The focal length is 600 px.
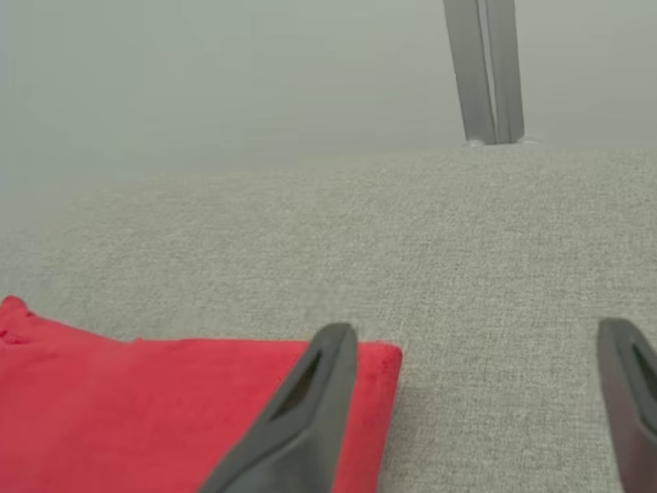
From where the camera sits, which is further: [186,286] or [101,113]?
[101,113]

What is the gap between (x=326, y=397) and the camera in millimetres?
89

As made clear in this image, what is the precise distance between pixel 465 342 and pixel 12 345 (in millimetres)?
191

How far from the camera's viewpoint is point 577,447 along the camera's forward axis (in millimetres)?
196

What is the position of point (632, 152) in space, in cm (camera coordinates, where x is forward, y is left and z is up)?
(36.4, -19.6, 6.2)

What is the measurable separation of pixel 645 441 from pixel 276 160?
81.5 centimetres

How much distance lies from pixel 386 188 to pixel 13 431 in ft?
0.793

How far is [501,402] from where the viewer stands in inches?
8.71

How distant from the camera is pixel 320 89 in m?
0.782

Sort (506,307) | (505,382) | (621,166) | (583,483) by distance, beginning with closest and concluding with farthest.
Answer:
(583,483), (505,382), (506,307), (621,166)

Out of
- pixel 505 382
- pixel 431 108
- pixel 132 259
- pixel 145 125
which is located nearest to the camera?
pixel 505 382

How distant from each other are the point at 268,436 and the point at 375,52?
2.279ft

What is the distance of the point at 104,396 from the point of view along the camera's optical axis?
23.3cm

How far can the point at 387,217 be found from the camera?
1.183ft

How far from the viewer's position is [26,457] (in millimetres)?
227

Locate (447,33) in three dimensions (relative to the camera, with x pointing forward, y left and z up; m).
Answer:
(0.681, -0.135, 0.240)

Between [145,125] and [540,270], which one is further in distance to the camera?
[145,125]

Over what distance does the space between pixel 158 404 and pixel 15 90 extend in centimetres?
88.5

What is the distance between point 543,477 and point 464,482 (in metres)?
0.028

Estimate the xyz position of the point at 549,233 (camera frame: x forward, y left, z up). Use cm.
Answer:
(30.3, -11.6, 0.8)

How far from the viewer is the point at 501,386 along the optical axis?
0.227 m

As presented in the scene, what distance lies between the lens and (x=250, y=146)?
34.36 inches

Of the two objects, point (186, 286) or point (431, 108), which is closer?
point (186, 286)
